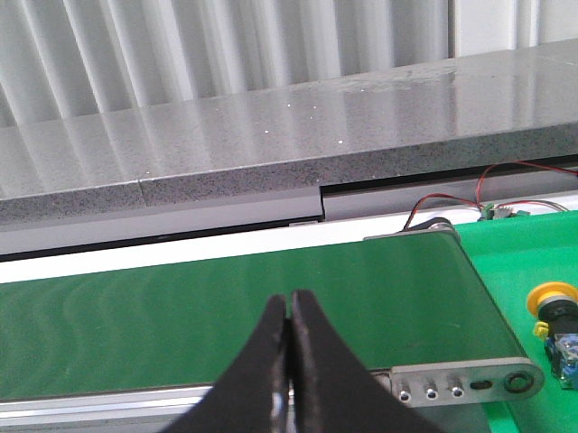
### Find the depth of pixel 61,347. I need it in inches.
12.7

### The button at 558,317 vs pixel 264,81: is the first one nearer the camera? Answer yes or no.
Yes

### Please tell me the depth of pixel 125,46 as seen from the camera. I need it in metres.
0.984

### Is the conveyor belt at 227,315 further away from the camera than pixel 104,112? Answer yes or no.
No

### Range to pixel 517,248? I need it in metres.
0.451

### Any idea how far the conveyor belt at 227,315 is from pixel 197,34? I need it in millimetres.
822

